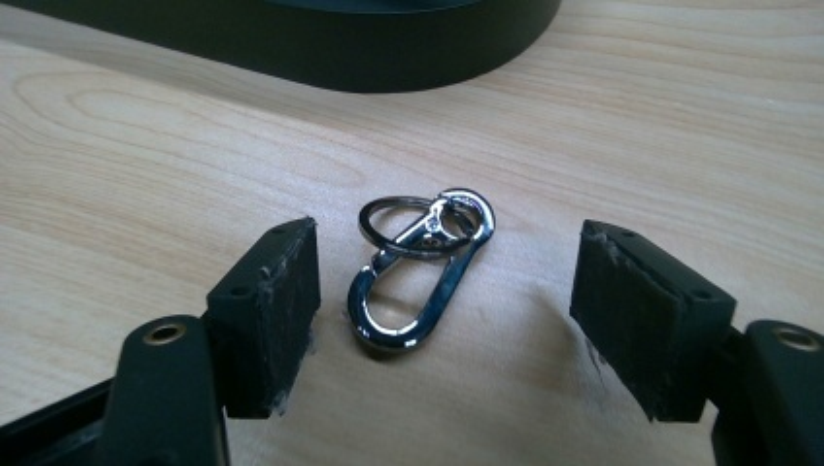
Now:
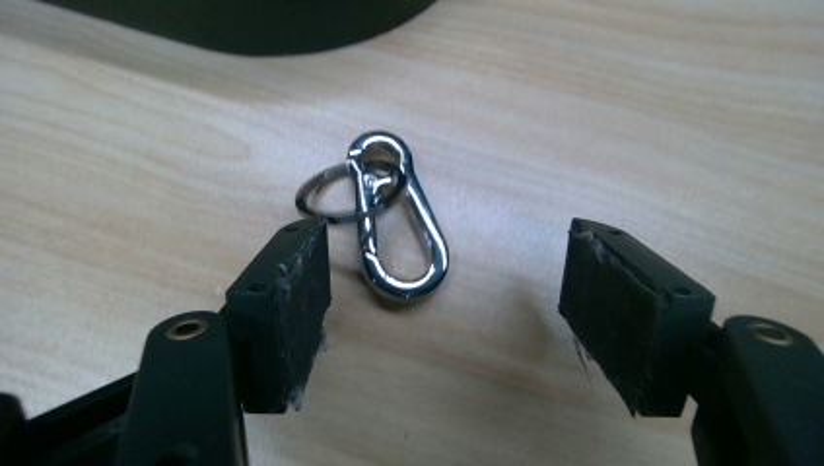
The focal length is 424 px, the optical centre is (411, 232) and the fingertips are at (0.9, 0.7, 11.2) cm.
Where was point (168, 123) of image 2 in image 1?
[286, 152]
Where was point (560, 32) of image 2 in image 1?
[653, 72]
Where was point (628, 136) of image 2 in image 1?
[737, 167]
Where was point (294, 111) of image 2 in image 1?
[407, 142]
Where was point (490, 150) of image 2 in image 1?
[601, 180]
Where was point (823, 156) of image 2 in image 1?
out of view
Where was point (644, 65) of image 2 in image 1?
[739, 101]
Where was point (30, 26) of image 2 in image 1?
[154, 68]
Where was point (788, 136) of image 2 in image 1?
out of view
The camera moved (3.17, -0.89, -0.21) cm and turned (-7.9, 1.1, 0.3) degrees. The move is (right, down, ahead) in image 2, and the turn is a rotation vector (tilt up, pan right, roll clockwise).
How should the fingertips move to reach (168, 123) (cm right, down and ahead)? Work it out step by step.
In image 1: (286, 152)
Lens distortion: small
With the camera's turn undone = (286, 152) rotated by (7.9, -1.1, -0.3) degrees = (272, 89)
Shift in x = 272 − 168 = 104 px
Pixels from centre = 272 − 411 = -139 px
Depth = (focal length × move right − pixels from centre × move ahead) ÷ shift = (424 × 3.17 − (-139) × (-0.21)) ÷ 104 = (1344.08 − 29.19) ÷ 104 = 1314.89 ÷ 104 = 12.6 cm
Right of the camera = (x − centre x) × depth ÷ focal length = (168 − 411) × 12.6 ÷ 424 = -7.2 cm
Down from the camera = (y − centre y) × depth ÷ focal length = (123 − 232) × 12.6 ÷ 424 = -3.2 cm
From the fingertips = (right, down, depth) − fingertips = (-7.2, -3.2, 12.6) − (0.9, 0.7, 11.2) = (-8.1, -3.9, 1.4) cm
Would closing now pinch that exact spot? no
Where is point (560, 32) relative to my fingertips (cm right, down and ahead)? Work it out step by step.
In image 1: (653, 72)
Lens distortion: small
With the camera's turn undone = (653, 72) rotated by (7.9, -1.1, -0.3) degrees = (657, 2)
Shift in x = 657 − 560 = 97 px
Pixels from centre = 657 − 411 = 246 px
Depth = (focal length × move right − pixels from centre × move ahead) ÷ shift = (424 × 3.17 − 246 × (-0.21)) ÷ 97 = (1344.08 − (-51.66)) ÷ 97 = 1395.74 ÷ 97 = 14.4 cm
Right of the camera = (x − centre x) × depth ÷ focal length = (560 − 411) × 14.4 ÷ 424 = 5.1 cm
Down from the camera = (y − centre y) × depth ÷ focal length = (32 − 232) × 14.4 ÷ 424 = -6.8 cm
From the fingertips = (right, down, depth) − fingertips = (5.1, -6.8, 14.4) − (0.9, 0.7, 11.2) = (4.2, -7.5, 3.2) cm
Would closing now pinch that exact spot? no
